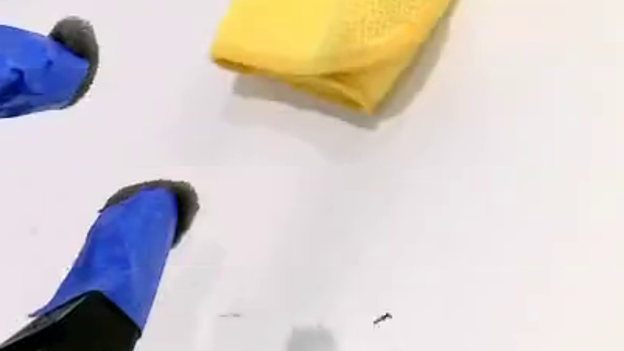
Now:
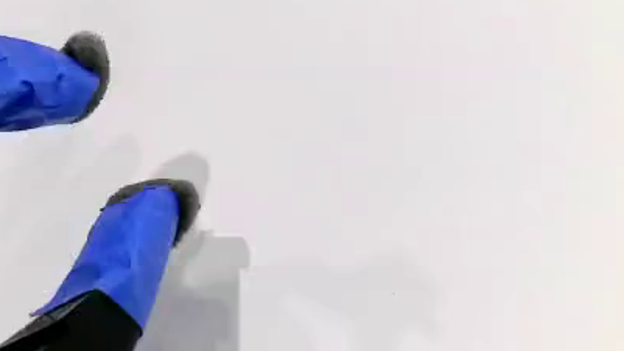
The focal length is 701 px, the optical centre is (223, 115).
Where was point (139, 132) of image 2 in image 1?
[429, 210]
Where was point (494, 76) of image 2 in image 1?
out of view
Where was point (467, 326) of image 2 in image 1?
out of view
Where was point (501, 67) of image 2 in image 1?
out of view
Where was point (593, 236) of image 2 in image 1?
out of view
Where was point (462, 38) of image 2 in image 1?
out of view
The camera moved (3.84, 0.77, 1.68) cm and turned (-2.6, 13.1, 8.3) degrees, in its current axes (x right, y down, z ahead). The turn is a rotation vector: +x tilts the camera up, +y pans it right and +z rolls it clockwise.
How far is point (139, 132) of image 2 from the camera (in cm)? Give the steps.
Match in image 1: (429, 210)
Lens distortion: small
Corrected for the turn = (429, 210) rotated by (2.6, -13.1, -8.3) degrees = (272, 157)
Parallax in x = 272 − 139 = 133 px
Pixels from centre = 272 − 223 = 49 px
Depth = (focal length × move right − pixels from centre × move ahead) / parallax = (701 × 3.84 − 49 × 1.68) / 133 = (2691.84 − 82.32) / 133 = 2609.52 / 133 = 19.6 cm
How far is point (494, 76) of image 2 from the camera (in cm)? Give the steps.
Match in image 1: out of view, so can't triangulate
Estimated depth ≈ 13.8 cm
